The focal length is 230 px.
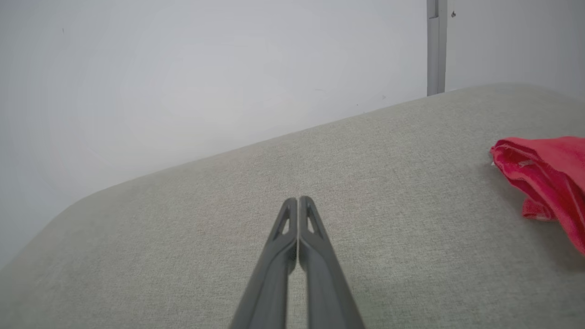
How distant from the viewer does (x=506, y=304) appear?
144 millimetres

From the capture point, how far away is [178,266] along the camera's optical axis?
253 millimetres

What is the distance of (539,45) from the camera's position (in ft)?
1.719

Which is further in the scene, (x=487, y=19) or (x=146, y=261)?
(x=487, y=19)

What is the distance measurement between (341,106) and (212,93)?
12.59 inches

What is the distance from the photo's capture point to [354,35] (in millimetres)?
497

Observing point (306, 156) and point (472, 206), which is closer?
point (472, 206)

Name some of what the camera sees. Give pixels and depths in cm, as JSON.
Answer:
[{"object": "garment", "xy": [547, 168], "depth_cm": 15.5}]

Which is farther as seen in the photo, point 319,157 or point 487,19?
point 487,19

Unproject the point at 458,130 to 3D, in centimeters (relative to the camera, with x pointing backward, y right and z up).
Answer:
(-29.2, 21.5, 4.4)

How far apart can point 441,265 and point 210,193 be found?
11.73 inches

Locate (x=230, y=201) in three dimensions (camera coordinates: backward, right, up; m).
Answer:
(-0.314, -0.084, -0.051)

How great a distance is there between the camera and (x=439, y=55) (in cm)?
53.1

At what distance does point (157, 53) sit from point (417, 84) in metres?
0.601

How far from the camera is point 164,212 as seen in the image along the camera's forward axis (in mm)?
350

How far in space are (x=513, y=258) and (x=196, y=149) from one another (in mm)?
630

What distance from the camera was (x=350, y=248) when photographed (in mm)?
206

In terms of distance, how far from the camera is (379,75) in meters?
0.548
